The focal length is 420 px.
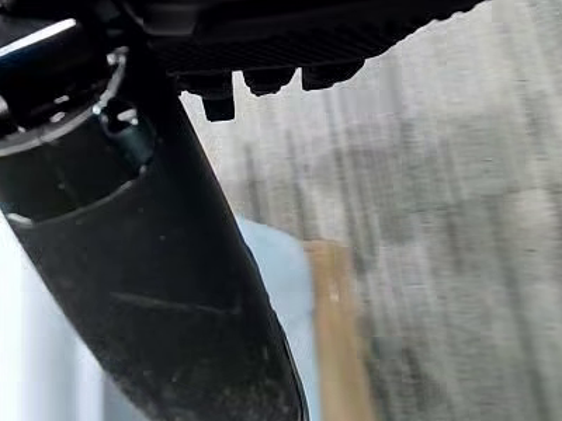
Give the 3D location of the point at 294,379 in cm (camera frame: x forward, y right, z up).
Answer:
(8.8, 0.2, -3.4)

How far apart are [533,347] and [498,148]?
21.4cm

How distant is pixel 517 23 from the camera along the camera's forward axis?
514 millimetres

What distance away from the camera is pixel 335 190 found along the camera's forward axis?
573 millimetres

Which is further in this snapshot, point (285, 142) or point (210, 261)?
point (285, 142)

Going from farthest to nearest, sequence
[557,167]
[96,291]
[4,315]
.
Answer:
[557,167] → [4,315] → [96,291]

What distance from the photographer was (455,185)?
20.55 inches

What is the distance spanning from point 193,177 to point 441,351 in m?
0.515

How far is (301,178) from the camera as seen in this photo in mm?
595

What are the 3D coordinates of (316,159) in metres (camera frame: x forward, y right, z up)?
(0.589, 0.047, 0.071)

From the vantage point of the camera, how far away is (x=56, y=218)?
0.178ft

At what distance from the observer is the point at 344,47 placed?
70mm

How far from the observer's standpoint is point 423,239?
20.81 inches

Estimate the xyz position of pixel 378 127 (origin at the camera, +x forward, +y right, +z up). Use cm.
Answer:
(56.1, 12.2, 10.8)

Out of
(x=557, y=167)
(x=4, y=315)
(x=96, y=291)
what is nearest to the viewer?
(x=96, y=291)

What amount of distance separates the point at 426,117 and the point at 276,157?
7.88 inches

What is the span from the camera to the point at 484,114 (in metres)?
0.519

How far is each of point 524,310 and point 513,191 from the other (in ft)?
0.416

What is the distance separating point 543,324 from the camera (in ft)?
1.588

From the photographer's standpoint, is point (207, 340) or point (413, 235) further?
point (413, 235)

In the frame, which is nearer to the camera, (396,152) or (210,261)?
(210,261)

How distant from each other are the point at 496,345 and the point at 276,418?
1.574ft

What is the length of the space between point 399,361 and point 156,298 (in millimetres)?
512
